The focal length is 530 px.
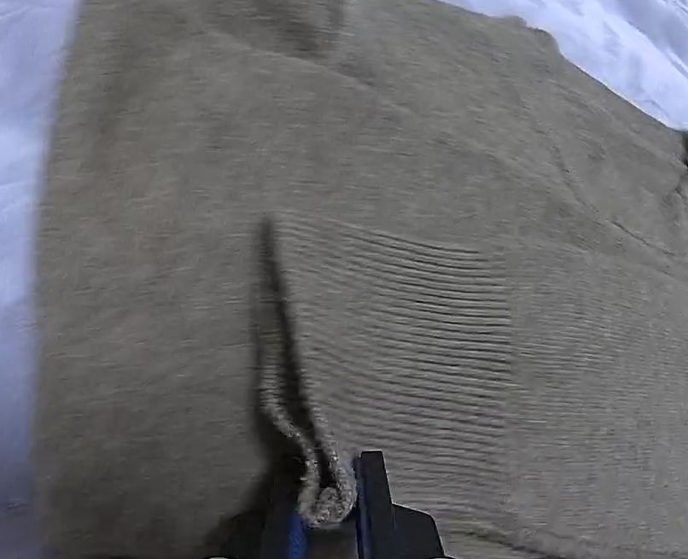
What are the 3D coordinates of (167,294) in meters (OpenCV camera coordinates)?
(-0.041, 0.003, 0.120)

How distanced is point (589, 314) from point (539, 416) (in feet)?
0.162

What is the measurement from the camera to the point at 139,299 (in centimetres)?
11.6

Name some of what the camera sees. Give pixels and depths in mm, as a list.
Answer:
- olive-brown knitted garment (414,264): 152 mm

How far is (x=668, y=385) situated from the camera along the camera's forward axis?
0.635 ft

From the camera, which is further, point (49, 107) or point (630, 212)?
point (630, 212)

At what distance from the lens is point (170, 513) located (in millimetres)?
104

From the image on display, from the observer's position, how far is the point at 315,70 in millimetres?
157

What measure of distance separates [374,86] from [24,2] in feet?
0.382

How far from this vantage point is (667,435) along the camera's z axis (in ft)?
0.605

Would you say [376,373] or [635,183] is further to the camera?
[635,183]

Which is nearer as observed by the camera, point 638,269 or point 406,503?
point 406,503

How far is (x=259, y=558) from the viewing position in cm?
7.8

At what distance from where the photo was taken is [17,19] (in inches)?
4.80

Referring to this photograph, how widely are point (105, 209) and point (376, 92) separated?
0.093m

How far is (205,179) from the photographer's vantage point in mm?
133

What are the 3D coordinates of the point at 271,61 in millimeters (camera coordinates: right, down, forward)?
(-21, -67, 151)

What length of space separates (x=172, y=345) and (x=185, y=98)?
69 millimetres
